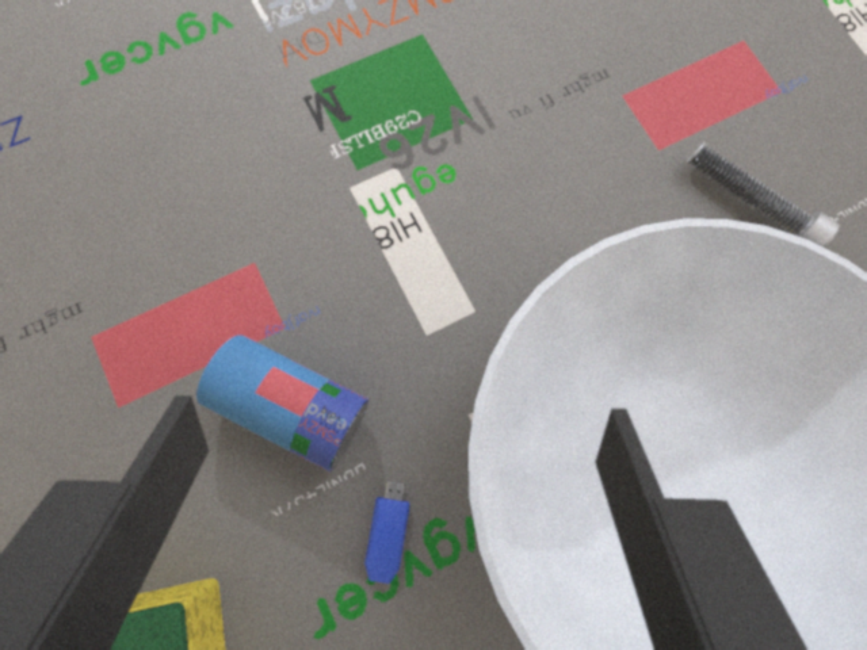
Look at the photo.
In this image, is point (41, 336) less than 0.47 metres from the tips of the fingers? Return a boolean. True
How distant is point (587, 320) from the gripper fingertips in meters? 0.13 metres
Is the battery sitting left or right of the fingertips? Left
How big is the gap between the gripper tips and the bolt in meters? 0.22 metres
What is the Euclidean distance from the gripper fingertips to the plug in meters? 0.11 metres
What advance is still needed to bring the fingertips level with the bowl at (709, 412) in meters? 0.08 metres
Point (81, 401) closer than 0.4 metres to the fingertips? Return a boolean. True
How far is the battery beyond where the jaws currently end, along the gripper axis in meters? 0.06 metres
